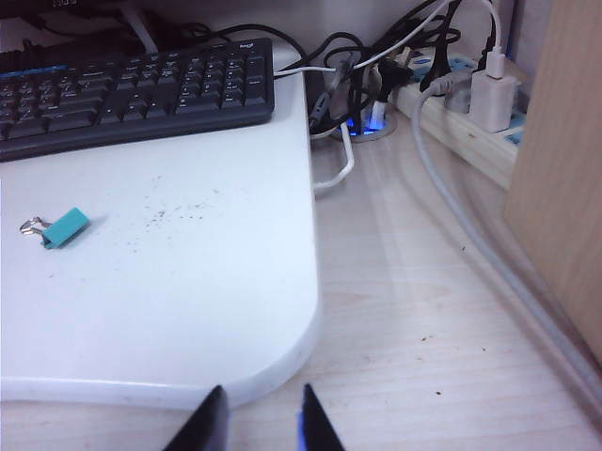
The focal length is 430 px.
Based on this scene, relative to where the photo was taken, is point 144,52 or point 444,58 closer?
point 444,58

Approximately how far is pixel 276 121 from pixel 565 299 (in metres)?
0.248

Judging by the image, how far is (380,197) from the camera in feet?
1.182

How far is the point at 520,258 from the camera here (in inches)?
11.48

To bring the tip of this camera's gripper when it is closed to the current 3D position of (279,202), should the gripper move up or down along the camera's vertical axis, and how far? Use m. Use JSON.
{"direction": "up", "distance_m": 0.051}

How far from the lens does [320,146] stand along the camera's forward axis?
0.434 meters

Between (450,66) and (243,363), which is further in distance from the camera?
(450,66)

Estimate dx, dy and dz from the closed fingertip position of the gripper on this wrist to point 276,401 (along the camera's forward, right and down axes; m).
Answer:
(0.135, -0.007, 0.058)

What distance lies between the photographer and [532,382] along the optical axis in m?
0.224

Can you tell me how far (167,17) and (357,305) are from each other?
1.420 feet

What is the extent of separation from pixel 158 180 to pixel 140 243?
0.228ft

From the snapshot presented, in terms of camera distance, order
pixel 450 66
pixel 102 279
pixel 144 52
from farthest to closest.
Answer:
1. pixel 144 52
2. pixel 450 66
3. pixel 102 279

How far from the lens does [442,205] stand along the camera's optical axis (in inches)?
13.54

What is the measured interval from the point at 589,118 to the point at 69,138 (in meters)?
0.360

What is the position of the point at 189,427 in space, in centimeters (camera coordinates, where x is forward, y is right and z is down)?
(8.0, -2.2, 3.8)

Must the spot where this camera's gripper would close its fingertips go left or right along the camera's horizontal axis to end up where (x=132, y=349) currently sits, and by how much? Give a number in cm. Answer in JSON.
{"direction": "left", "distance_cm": 7.1}

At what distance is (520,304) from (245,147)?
0.722 feet

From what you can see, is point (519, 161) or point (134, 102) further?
point (134, 102)

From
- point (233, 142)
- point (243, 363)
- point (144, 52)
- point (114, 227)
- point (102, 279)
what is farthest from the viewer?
point (144, 52)

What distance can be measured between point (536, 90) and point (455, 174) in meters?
0.124

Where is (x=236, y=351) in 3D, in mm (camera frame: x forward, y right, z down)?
(190, -31, 57)

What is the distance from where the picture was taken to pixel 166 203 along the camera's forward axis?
0.286 meters

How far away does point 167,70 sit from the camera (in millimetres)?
406

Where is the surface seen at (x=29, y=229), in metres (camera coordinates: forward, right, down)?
(0.276, -0.178, 0.004)

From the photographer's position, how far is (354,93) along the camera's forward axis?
1.493ft

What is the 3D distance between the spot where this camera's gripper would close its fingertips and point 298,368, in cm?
10.1

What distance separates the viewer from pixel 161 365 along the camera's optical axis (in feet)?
0.620
